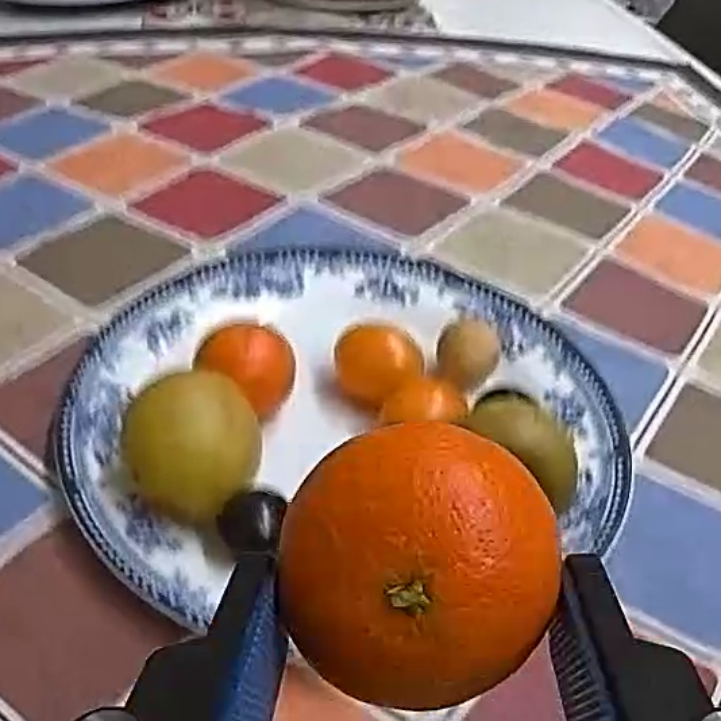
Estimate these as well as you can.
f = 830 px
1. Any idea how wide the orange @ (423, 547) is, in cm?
3.8 cm wide.
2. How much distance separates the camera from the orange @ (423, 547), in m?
It's roughly 0.101 m from the lens.
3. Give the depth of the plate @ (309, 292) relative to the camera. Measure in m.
Around 0.378 m.
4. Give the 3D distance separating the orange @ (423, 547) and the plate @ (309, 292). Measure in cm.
I'd say 28.8 cm.
